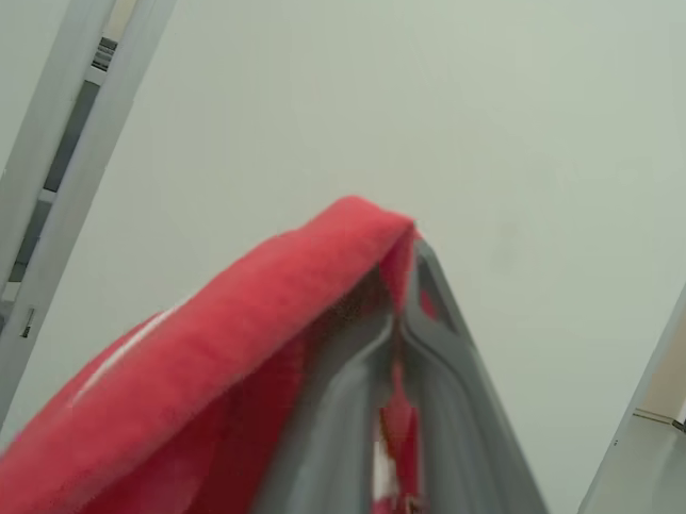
Determine the distance from pixel (79,44) to pixel (637,361). In metres, please. Roughly is fine. Number only.
Answer:
0.99
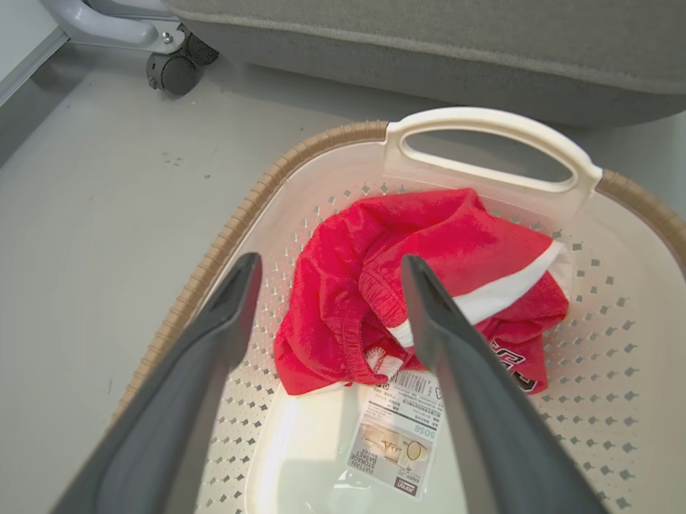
Determine the distance from the paper label seen at (396,443) to the shorts seen at (437,236). In metres, please. Roughly is fine. Number only.
Answer:
0.16
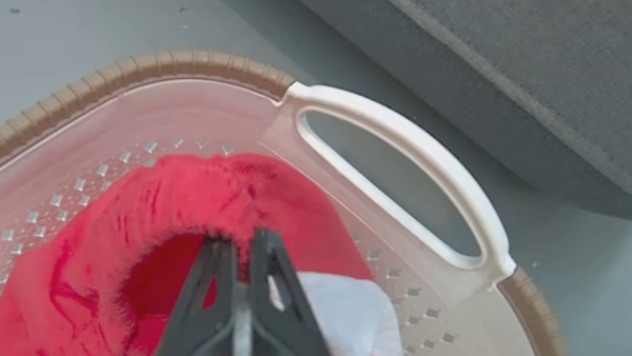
Determine the distance from pixel (495,271) to pixel (268,75). In metres, please. Roughly is fine. Number only.
Answer:
0.12
